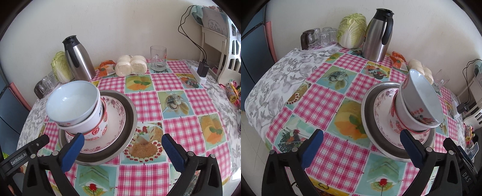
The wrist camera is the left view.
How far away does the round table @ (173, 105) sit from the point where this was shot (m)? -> Roughly 0.281 m from the viewpoint.
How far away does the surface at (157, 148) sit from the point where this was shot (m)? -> Roughly 0.211 m from the viewpoint.
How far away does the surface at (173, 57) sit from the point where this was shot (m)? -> Roughly 0.510 m from the viewpoint.
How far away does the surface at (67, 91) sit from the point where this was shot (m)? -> Roughly 0.189 m from the viewpoint.
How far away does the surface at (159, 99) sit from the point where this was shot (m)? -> Roughly 0.308 m from the viewpoint.
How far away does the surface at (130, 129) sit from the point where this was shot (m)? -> Roughly 0.196 m from the viewpoint.
